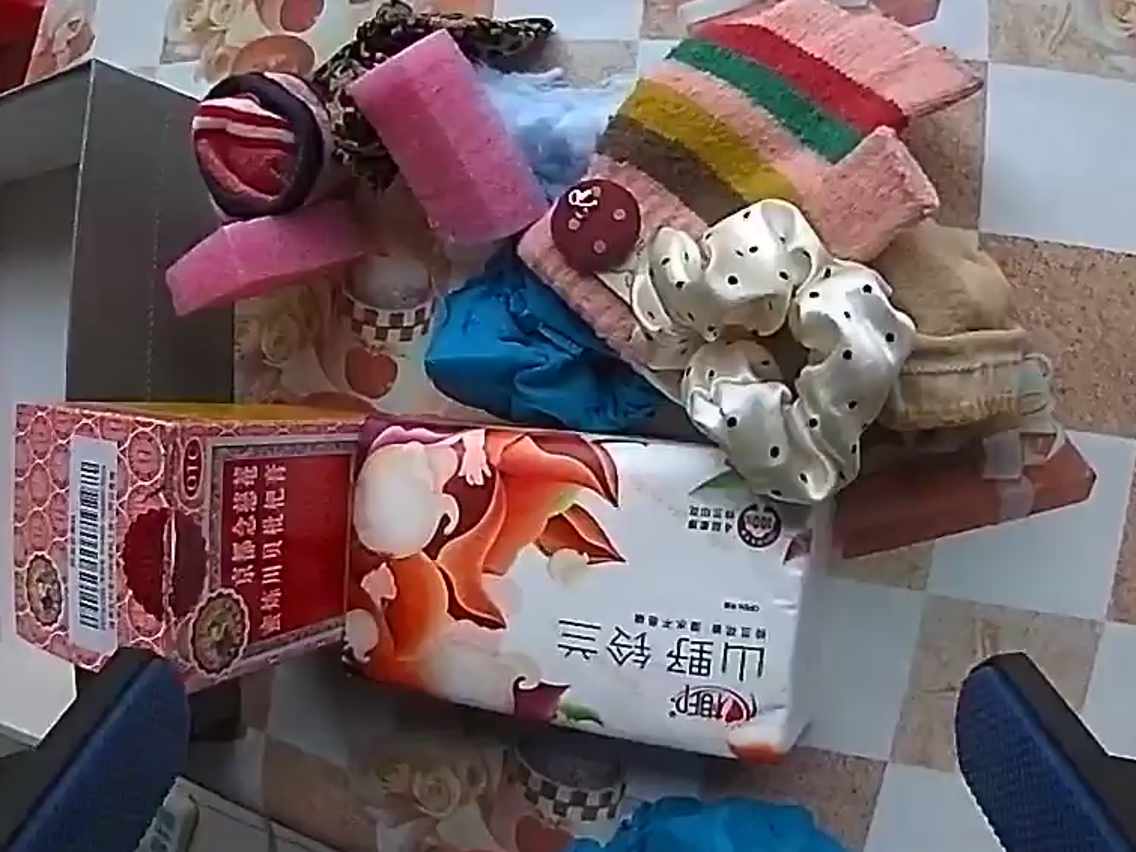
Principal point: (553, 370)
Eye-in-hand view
Give me the signed offset of the tissue pack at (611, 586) from the camera along each of the axes x right, y down, z forward, in centimetres.
=> [1.3, 5.8, 27.2]
